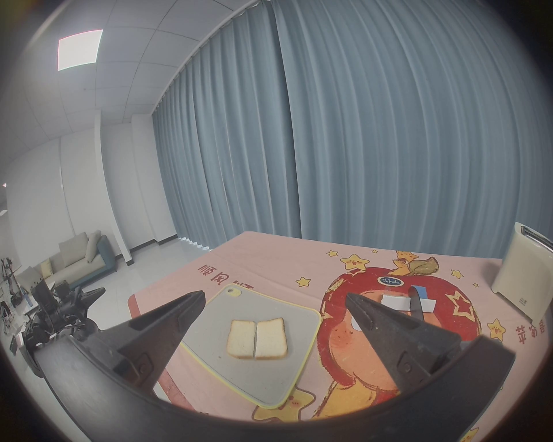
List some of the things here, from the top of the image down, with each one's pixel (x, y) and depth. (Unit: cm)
- white bread slice: [240, 342], 21.1 cm
- white bread slice: [271, 343], 21.1 cm

